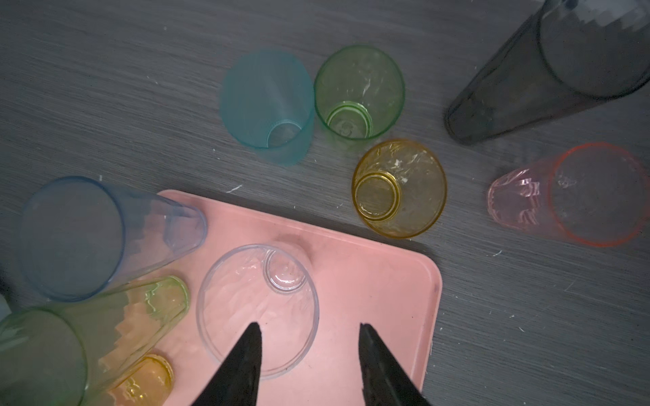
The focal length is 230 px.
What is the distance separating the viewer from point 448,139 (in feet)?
0.96

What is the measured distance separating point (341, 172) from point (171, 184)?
0.23 metres

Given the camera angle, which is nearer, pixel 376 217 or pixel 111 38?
pixel 376 217

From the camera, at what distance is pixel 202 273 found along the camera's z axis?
29.7cm

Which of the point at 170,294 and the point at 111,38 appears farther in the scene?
the point at 111,38

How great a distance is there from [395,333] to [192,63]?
1.401 feet

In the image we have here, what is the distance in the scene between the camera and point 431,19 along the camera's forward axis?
0.30 metres

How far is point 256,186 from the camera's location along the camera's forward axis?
30.0cm

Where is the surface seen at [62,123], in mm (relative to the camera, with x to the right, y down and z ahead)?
(-350, -106, 317)

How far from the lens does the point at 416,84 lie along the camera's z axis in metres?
0.30

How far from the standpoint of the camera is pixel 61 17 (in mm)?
323

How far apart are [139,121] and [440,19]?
0.42 metres

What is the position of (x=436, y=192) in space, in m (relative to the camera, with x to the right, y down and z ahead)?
(0.114, -0.010, 0.209)

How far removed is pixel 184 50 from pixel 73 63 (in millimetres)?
161

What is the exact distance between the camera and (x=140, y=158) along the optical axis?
12.18 inches

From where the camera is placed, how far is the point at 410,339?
0.28 m

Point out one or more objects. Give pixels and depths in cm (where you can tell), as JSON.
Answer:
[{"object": "tabletop", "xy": [105, 70], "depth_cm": 31.7}, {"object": "loose amber glass", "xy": [399, 187]}, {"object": "teal glass", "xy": [267, 105]}, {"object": "grey glass", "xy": [548, 70]}, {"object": "green glass", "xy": [359, 93]}, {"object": "pink glass", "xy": [569, 195]}]

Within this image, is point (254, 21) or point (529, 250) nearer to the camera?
point (529, 250)
